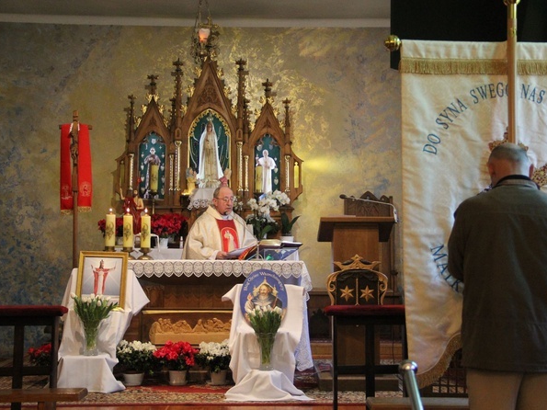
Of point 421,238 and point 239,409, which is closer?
point 421,238

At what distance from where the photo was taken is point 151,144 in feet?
36.5

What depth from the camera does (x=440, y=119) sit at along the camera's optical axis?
432 cm

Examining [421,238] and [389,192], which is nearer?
[421,238]

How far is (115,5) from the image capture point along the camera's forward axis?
11.4m

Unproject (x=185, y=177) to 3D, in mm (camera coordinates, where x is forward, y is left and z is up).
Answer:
(11006, 1199, 369)

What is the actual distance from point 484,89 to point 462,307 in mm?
1235

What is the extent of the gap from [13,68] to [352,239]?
20.8 ft

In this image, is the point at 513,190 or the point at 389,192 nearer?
the point at 513,190

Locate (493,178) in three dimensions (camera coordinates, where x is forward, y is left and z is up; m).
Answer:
(3.88, -1.06, 0.13)

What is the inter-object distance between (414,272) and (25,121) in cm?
845

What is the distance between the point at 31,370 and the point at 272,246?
10.8 ft

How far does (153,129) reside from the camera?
11107 millimetres

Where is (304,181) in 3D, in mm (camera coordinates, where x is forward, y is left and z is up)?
(11455, -443, 332)

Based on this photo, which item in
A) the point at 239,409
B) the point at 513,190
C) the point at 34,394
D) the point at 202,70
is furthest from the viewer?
the point at 202,70

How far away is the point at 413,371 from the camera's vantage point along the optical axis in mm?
2511

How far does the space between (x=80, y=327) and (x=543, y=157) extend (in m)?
4.61

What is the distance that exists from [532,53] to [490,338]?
165cm

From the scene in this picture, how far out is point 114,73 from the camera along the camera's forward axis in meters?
11.6

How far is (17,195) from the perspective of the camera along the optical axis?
37.0 feet

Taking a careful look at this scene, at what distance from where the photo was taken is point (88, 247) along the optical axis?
1134 centimetres

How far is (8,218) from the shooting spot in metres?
11.2

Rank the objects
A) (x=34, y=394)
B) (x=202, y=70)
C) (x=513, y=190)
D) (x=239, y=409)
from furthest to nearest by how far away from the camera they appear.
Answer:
1. (x=202, y=70)
2. (x=239, y=409)
3. (x=34, y=394)
4. (x=513, y=190)
